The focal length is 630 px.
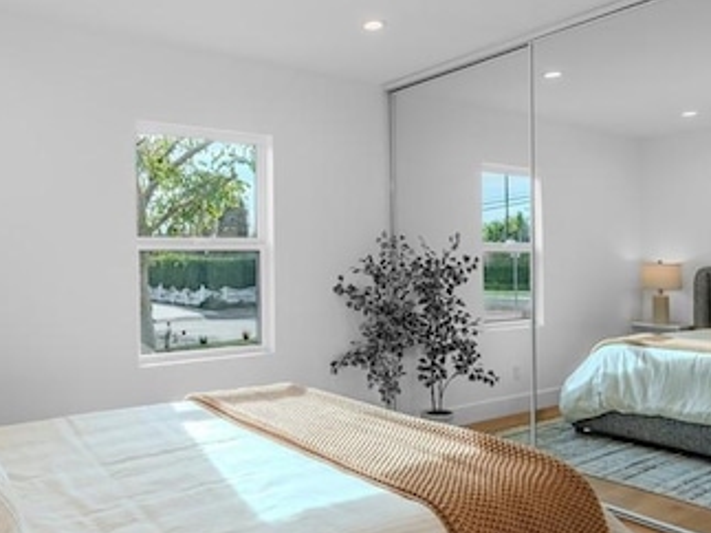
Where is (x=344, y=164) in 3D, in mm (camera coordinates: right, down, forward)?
(-97, -715, 4388)

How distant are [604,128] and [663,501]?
188cm

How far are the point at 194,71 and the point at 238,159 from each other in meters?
0.62

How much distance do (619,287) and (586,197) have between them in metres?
0.51

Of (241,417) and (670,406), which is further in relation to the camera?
(670,406)

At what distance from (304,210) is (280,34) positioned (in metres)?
1.16

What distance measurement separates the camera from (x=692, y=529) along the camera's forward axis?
10.1ft

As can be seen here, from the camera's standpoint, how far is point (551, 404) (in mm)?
3664

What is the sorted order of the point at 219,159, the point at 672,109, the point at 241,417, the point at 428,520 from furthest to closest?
the point at 219,159
the point at 672,109
the point at 241,417
the point at 428,520

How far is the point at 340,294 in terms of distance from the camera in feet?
14.2

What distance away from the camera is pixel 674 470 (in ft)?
11.5

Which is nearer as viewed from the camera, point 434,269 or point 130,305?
point 130,305

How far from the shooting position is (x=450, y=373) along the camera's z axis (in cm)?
429

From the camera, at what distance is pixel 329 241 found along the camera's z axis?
14.1 feet

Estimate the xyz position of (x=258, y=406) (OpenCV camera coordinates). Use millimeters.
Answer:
(-414, 582, 2602)

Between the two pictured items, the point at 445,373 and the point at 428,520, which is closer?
the point at 428,520

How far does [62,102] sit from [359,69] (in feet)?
6.40

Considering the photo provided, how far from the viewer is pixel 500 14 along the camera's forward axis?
3346mm

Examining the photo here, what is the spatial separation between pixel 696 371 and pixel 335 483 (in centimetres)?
220

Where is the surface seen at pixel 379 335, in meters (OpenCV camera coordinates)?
(0.14, 0.46, 4.29)

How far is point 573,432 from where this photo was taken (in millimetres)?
3712

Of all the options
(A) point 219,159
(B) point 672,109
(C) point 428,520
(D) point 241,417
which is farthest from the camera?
(A) point 219,159

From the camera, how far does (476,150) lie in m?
3.98
